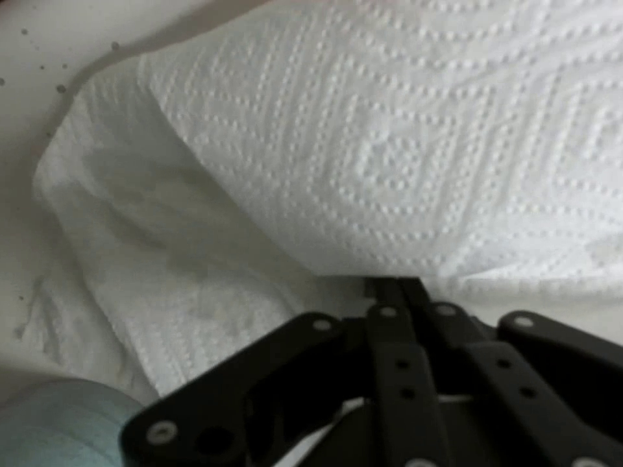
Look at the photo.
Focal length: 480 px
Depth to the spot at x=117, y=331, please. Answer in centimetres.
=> 18.5
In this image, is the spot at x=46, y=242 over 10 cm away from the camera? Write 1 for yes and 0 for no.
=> 1
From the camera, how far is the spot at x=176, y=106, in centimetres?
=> 13.8
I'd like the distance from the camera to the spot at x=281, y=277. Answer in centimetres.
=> 17.5
